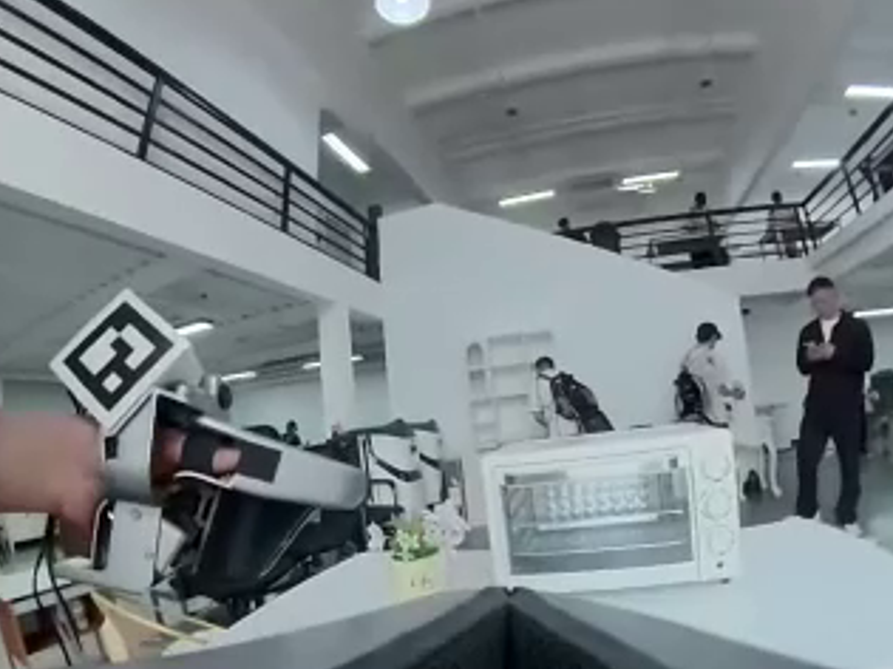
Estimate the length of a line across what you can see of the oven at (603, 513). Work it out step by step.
Physical size ≈ 41.2 cm
Edge pixels: (489, 526), (739, 498)
Size in pixels = √((739 − 489)² + (526 − 498)²) = 252 px
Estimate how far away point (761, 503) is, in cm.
344.3
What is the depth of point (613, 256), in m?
4.252
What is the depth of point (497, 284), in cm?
440.0
